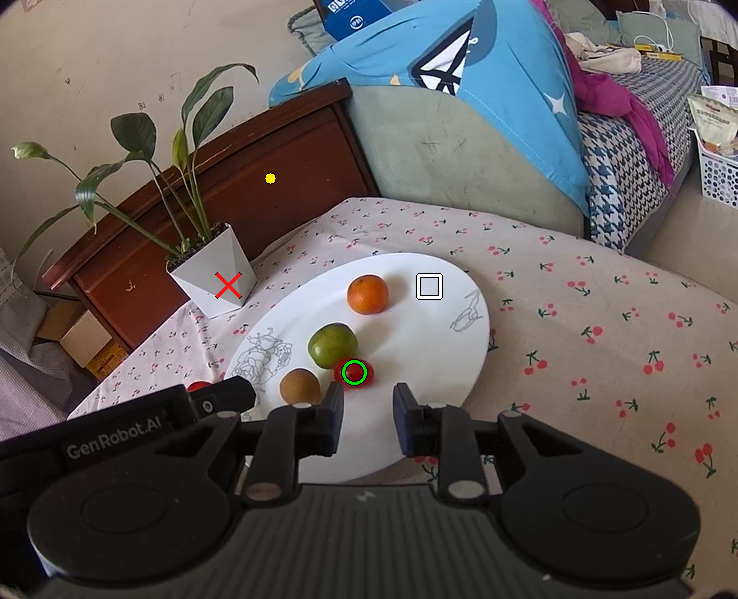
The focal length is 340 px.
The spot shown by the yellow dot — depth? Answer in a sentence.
From the lens, the spot shown by the yellow dot is about 43.0 centimetres away.

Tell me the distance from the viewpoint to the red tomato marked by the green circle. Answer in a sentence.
The red tomato marked by the green circle has a depth from the camera of 20.6 centimetres.

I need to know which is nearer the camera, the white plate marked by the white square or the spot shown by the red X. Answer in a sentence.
Between the white plate marked by the white square and the spot shown by the red X, the lens is nearest to the white plate marked by the white square.

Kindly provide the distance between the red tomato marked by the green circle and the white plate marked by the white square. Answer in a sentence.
The distance from the red tomato marked by the green circle to the white plate marked by the white square is 9.0 centimetres.

